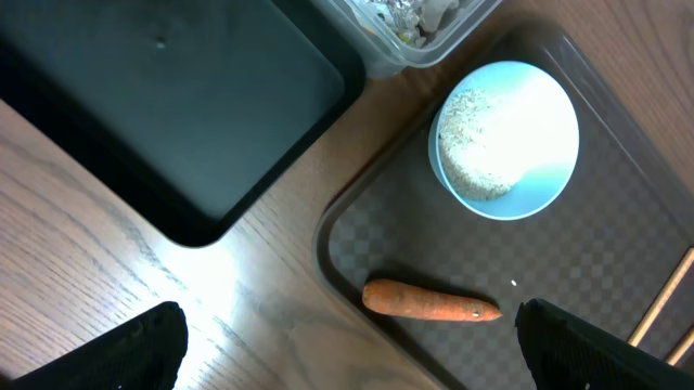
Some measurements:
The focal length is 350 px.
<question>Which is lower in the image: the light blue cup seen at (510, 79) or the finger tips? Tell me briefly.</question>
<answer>In the image, the finger tips appear lower than the light blue cup seen at (510, 79).</answer>
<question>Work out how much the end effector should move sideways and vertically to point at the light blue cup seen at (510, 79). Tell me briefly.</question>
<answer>12.9 cm to the right and 3.2 cm up, roughly.</answer>
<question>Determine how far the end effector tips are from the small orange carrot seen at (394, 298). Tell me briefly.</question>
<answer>I estimate 19.7 cm.</answer>
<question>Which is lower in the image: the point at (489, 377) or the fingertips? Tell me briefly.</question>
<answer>In the image, the point at (489, 377) appears lower than the fingertips.</answer>
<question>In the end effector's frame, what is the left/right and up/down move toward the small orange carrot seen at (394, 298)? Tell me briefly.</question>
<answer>It's 3.6 cm to the right and 12.7 cm down.</answer>
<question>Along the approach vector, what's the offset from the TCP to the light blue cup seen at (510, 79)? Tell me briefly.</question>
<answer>That'd be 22.4 cm.</answer>
